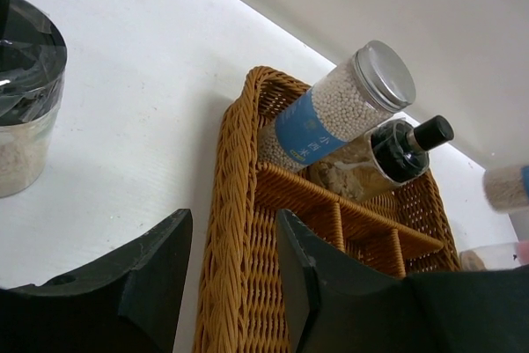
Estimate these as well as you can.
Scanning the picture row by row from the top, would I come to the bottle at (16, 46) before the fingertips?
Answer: yes
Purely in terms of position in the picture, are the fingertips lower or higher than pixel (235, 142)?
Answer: lower
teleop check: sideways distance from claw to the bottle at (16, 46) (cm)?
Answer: left: 9.5 cm
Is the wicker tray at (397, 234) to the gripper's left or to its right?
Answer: right
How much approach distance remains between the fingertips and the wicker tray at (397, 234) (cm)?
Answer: 9.4 cm
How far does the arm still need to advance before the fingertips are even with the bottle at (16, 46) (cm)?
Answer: 5.6 cm
